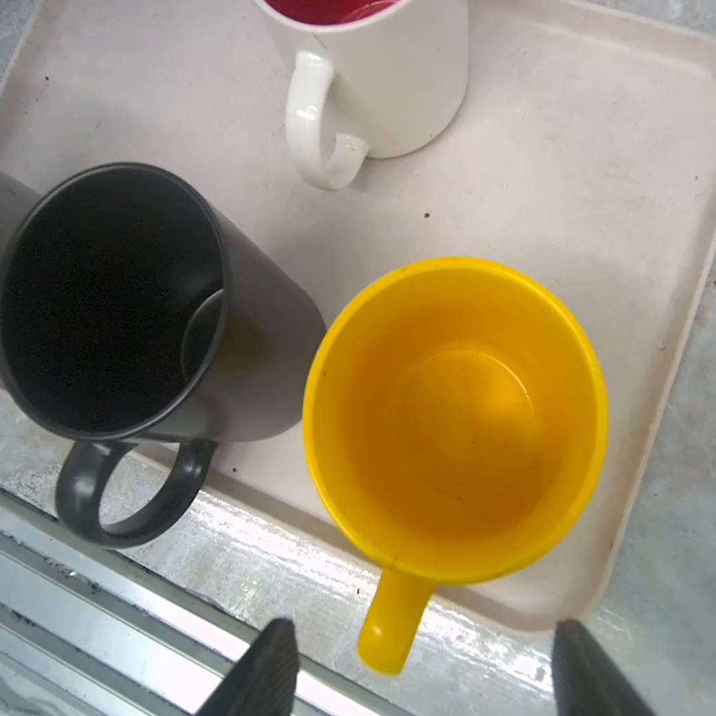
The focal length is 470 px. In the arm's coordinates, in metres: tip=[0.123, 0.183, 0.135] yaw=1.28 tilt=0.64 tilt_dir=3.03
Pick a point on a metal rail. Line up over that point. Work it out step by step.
Metal rail: pixel (9, 576)
Going straight down, the gripper lands at: (436, 592)
Offset right in the picture: about -0.230 m
Offset up in the picture: about -0.020 m, after correcting for the viewing angle (in raw pixels, the point is above the landing spot)
Picture right, in the arm's axes = (cos(yaw), sin(yaw)) = (cos(1.28), sin(1.28)) = (0.287, 0.958)
Picture up, in the arm's axes = (-sin(yaw), cos(yaw)) = (-0.958, 0.287)
Move = offset right * picture right + offset up * picture up = -0.230 * (0.287, 0.958) + (-0.020) * (-0.958, 0.287) = (-0.047, -0.226) m
New position = tip + move = (0.123, 0.183) + (-0.047, -0.226) = (0.076, -0.043) m
Distance to move = sqrt((-0.047)^2 + (-0.226)^2) = 0.231 m
Lined up to begin with (within 0.02 m)? 0.231 >= 0.02, so no
